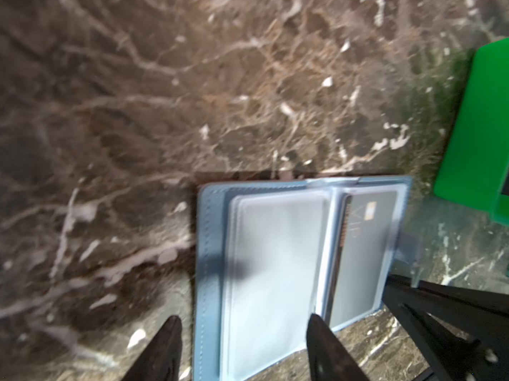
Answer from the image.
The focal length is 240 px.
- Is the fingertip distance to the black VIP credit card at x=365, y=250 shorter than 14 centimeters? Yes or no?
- Yes
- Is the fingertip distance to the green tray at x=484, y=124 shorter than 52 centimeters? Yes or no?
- Yes
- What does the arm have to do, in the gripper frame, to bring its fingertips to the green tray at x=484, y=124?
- 18.0 centimeters right; 4.9 centimeters up; 11.3 centimeters forward
